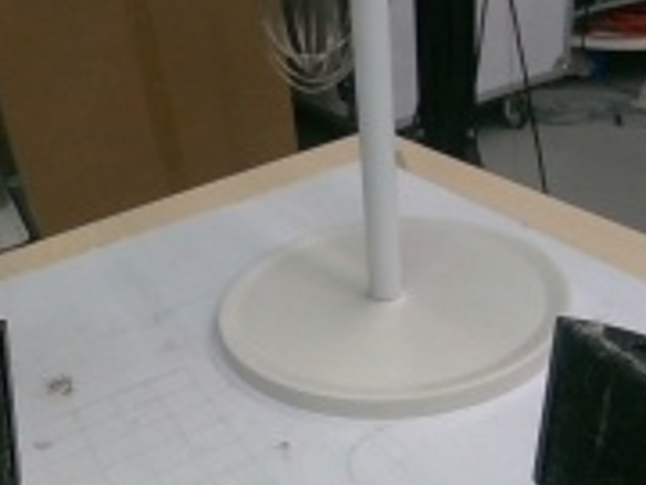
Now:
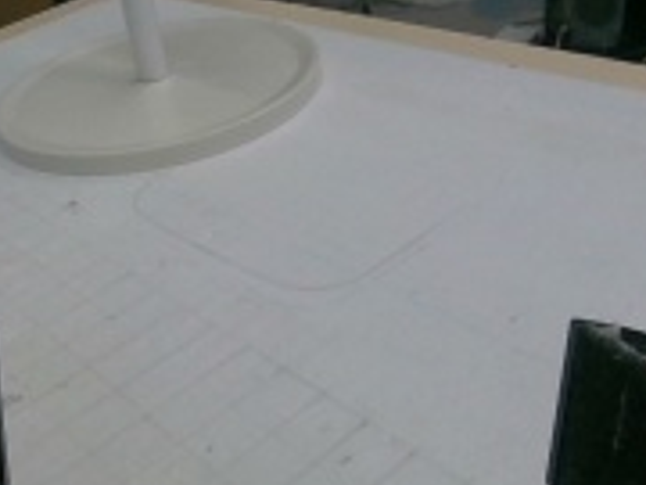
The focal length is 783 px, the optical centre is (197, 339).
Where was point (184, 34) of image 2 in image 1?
[424, 238]
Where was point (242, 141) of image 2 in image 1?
[472, 403]
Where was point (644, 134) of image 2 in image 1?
out of view
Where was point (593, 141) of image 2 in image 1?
out of view
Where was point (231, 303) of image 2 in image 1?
out of view
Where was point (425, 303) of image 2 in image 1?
out of view
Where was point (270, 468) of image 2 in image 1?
out of view
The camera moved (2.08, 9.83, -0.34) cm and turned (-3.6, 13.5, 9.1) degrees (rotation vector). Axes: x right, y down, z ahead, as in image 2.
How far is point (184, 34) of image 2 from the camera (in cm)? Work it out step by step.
In image 1: (424, 238)
Lens distortion: small
With the camera's turn undone = (424, 238) rotated by (3.6, -13.5, -9.1) degrees = (214, 173)
Disparity in y = 173 - 34 = 139 px
Pixels from centre = 173 - 339 = -166 px
Depth = (focal length * move down - pixels from centre * move ahead) / disparity = (783 * 9.83 - (-166) * (-0.34)) / 139 = (7696.89 - 56.44) / 139 = 7640.45 / 139 = 55.0 cm
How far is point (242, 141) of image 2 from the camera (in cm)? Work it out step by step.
In image 1: (472, 403)
Lens distortion: small
With the camera's turn undone = (472, 403) rotated by (3.6, -13.5, -9.1) degrees = (280, 324)
Disparity in y = 324 - 141 = 183 px
Pixels from centre = 324 - 339 = -15 px
Depth = (focal length * move down - pixels from centre * move ahead) / disparity = (783 * 9.83 - (-15) * (-0.34)) / 183 = (7696.89 - 5.1) / 183 = 7691.79 / 183 = 42.0 cm
